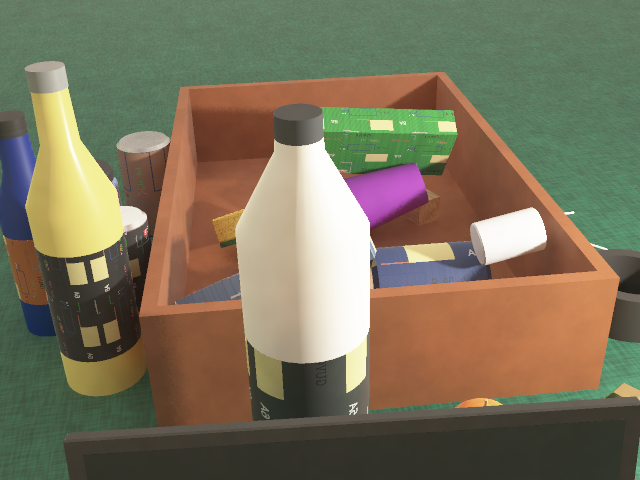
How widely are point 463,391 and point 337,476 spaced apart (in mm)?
305

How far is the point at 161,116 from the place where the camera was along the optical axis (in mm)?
1372

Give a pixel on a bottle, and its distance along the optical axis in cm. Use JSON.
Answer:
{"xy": [304, 280], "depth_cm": 46.4}

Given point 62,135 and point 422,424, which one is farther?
point 62,135

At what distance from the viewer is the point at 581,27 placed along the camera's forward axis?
1849 millimetres

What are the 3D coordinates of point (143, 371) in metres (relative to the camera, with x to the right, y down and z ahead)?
(-0.170, 0.127, 0.732)

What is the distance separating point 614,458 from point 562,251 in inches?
13.38

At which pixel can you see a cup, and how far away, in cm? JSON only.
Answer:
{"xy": [388, 192], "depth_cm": 90.9}

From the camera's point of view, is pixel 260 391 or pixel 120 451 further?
pixel 260 391

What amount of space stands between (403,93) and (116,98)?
0.609m

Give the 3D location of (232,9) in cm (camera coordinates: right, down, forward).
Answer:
(-24.5, -64.6, 212.7)

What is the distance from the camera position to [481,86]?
1.473m

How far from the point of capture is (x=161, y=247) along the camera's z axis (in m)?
0.706

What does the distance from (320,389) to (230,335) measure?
0.142m

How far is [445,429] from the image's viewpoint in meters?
0.396

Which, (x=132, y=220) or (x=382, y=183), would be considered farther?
(x=382, y=183)

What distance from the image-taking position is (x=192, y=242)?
953 mm

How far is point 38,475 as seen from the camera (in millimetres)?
623

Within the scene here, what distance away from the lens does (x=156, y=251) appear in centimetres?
69.9
